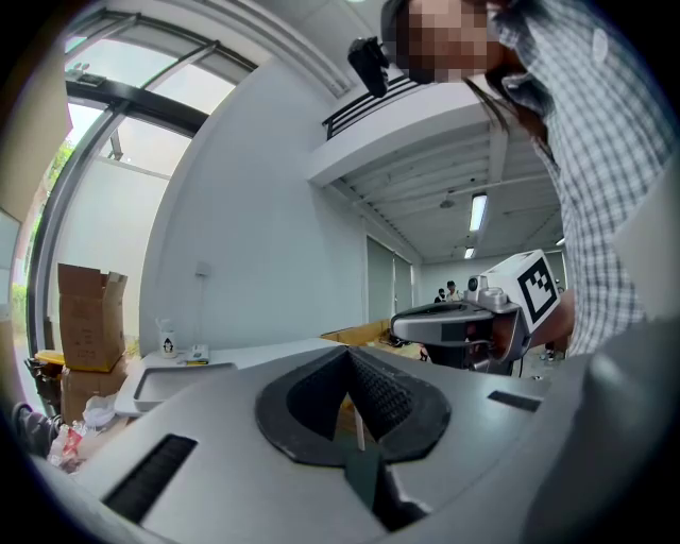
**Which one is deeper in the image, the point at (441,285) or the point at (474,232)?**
My answer is the point at (441,285).

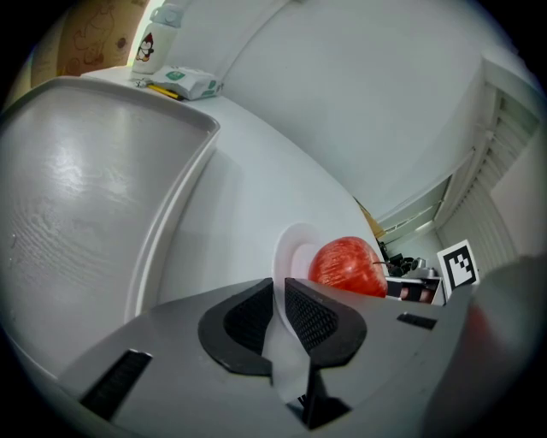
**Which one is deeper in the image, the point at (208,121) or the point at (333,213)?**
My answer is the point at (333,213).

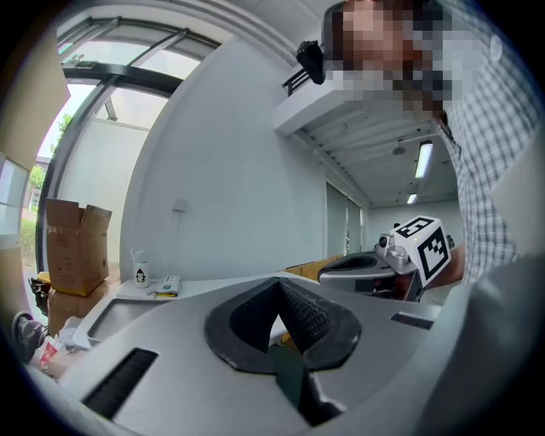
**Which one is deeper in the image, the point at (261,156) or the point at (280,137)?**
My answer is the point at (280,137).

